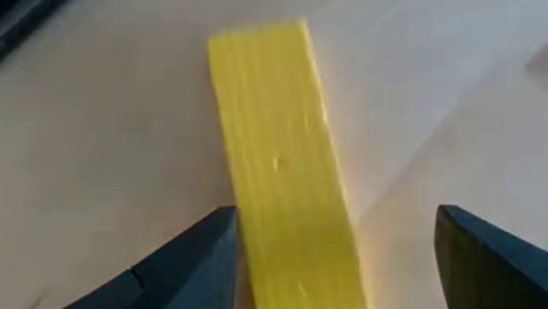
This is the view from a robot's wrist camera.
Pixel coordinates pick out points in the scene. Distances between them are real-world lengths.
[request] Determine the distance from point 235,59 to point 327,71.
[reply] 0.024 metres
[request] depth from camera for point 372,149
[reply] 0.120 metres
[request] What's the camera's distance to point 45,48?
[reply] 0.127 metres
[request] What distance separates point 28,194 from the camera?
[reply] 0.120 metres
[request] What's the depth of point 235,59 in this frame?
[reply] 0.113 metres
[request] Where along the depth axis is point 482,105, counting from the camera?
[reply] 0.121 metres
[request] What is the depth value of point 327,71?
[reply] 0.123 metres
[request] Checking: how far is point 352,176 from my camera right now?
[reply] 0.119 metres
